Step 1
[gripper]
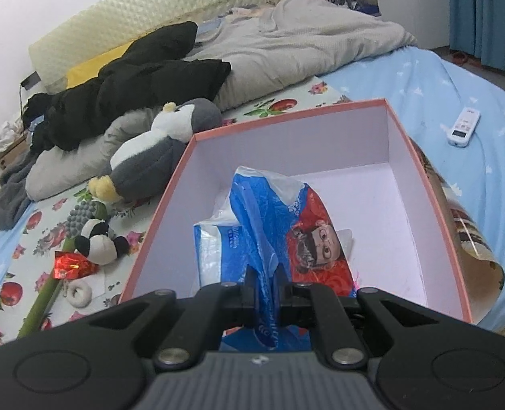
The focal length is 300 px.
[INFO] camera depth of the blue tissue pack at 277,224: 16.5 cm
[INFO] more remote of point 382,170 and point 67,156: point 67,156
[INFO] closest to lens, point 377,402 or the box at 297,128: point 377,402
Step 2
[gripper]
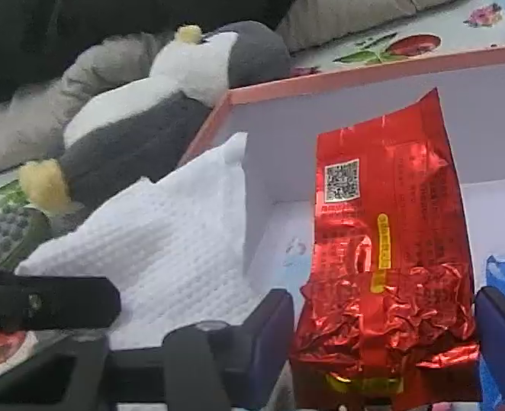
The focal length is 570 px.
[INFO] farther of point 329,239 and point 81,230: point 81,230
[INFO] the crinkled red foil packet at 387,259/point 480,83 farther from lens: point 480,83
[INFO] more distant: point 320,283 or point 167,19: point 167,19
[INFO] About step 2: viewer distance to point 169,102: 54.5 cm
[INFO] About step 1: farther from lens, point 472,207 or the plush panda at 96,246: the plush panda at 96,246
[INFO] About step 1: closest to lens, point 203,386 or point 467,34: point 203,386
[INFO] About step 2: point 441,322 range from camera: 13.9 cm
